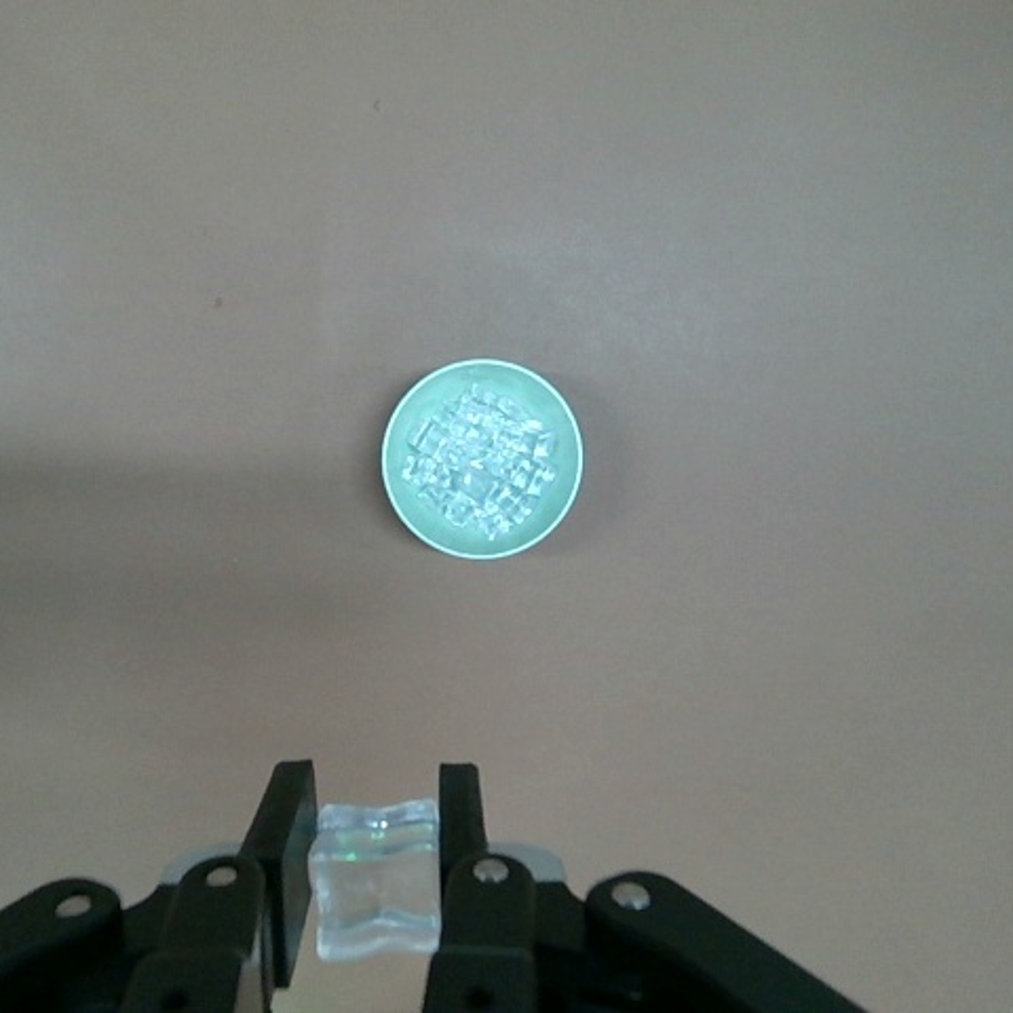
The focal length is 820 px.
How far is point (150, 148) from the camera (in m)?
0.57
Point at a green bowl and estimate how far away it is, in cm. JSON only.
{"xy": [446, 385], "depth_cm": 57.3}
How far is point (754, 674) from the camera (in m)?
0.63
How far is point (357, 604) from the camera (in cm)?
62.6
